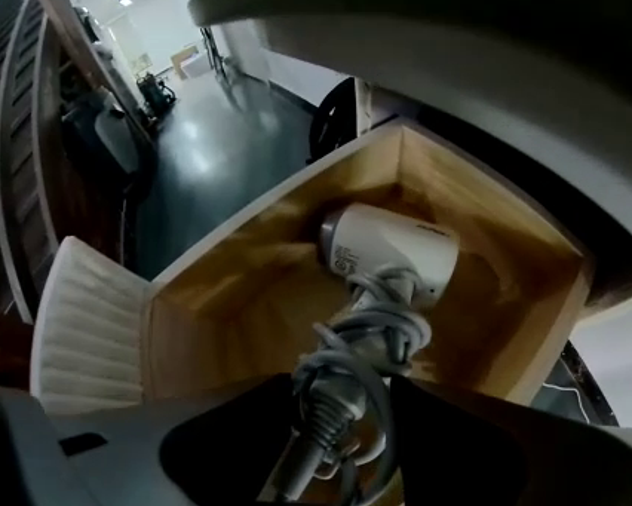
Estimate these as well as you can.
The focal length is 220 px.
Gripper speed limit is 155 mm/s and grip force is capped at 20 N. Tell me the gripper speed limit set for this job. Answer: 155 mm/s
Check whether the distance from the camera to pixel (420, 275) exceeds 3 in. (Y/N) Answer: Y
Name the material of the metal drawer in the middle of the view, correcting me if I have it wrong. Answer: Wood
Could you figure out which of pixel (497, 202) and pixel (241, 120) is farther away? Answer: Pixel (241, 120).
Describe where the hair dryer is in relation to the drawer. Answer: The hair dryer is in the open drawer.
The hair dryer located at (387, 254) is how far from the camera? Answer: About 6.7 in.
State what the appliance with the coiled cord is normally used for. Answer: Drying hair
